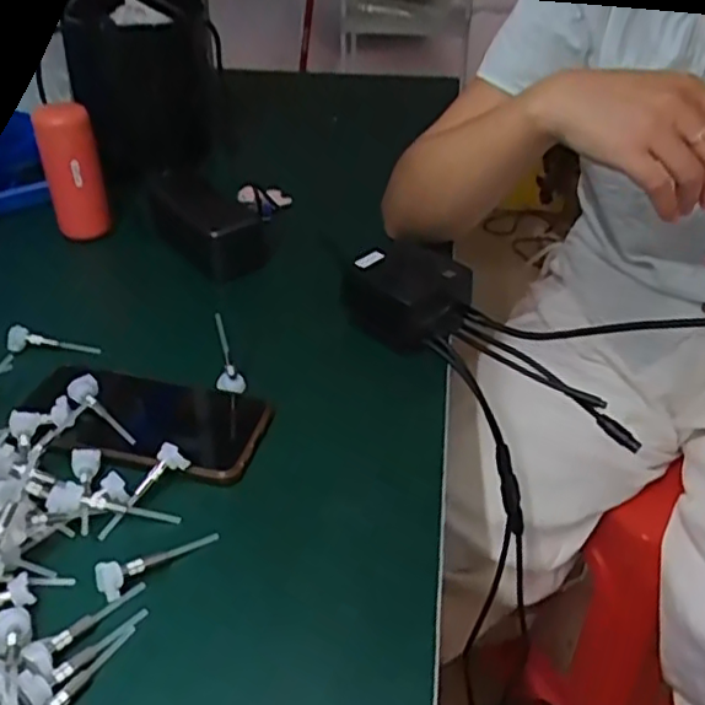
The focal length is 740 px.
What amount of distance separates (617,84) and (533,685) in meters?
0.749

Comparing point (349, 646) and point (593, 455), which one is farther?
point (593, 455)

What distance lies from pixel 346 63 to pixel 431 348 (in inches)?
58.14

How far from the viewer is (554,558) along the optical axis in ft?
2.489

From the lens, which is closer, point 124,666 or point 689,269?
point 124,666

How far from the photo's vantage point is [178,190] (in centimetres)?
68.7

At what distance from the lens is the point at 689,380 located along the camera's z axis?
73.4 centimetres

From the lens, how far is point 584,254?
793mm

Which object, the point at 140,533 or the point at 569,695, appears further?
the point at 569,695

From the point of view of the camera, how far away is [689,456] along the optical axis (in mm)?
766

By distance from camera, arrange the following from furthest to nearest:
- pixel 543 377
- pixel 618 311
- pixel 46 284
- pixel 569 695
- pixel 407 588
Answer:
pixel 569 695, pixel 618 311, pixel 46 284, pixel 543 377, pixel 407 588

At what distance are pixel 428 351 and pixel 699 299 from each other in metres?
0.321

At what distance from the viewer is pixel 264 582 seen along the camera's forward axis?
403 millimetres

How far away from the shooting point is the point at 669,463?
80.0 centimetres

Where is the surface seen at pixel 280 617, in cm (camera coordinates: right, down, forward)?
(-3.8, 13.9, 38.6)

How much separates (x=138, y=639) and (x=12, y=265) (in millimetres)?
454

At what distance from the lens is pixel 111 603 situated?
37.7cm

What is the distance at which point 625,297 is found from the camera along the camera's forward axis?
0.758m

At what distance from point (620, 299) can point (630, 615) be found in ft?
1.173

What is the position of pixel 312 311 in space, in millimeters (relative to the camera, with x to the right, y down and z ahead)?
(-31, -32, 565)

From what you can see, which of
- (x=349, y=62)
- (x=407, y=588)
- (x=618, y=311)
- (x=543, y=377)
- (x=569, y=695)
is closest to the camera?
(x=407, y=588)

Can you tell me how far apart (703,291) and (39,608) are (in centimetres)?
61.4

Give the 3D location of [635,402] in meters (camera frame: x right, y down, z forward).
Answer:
(0.291, 0.051, 0.757)
